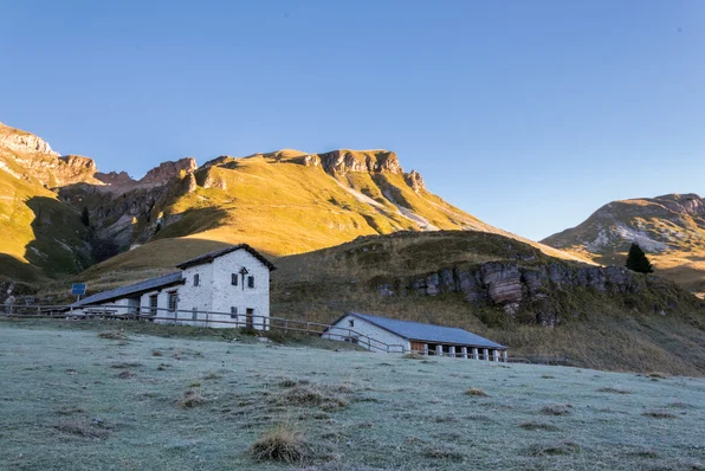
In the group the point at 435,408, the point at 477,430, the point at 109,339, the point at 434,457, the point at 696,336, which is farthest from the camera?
the point at 696,336

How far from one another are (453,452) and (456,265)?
72.3m

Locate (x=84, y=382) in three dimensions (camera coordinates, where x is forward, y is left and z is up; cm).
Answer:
(1487, 776, -427)

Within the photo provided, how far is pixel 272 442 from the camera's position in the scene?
8.64 m

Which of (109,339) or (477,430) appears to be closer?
(477,430)

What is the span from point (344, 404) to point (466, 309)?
60766 millimetres

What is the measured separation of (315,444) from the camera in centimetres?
928

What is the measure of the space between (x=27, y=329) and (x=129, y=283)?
49851 mm

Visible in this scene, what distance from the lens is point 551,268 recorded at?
78.9m

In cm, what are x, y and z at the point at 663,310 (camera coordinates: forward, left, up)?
(7798, -4704, -1142)

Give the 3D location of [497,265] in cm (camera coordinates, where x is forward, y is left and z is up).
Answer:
(7586, -2137, -449)

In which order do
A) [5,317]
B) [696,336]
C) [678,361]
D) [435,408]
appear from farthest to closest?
[696,336] → [678,361] → [5,317] → [435,408]

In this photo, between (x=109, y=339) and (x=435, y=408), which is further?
(x=109, y=339)

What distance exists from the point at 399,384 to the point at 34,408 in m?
10.7

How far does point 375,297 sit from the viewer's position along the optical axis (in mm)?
74753

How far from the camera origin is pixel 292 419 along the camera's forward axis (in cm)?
1118

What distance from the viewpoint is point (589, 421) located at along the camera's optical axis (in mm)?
12237

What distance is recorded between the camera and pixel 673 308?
261 feet

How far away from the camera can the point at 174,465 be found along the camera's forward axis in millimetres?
8054

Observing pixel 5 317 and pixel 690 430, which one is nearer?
pixel 690 430

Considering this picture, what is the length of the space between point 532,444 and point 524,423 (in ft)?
6.45

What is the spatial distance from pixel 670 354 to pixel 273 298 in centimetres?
5053

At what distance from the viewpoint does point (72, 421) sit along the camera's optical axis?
33.2ft
